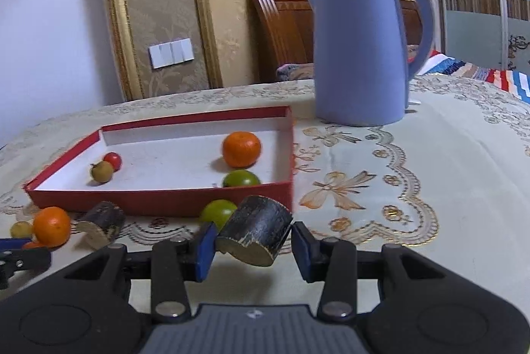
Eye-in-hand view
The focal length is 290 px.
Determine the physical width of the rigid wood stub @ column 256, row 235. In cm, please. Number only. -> 2.9
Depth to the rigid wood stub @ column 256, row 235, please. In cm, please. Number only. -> 12.8
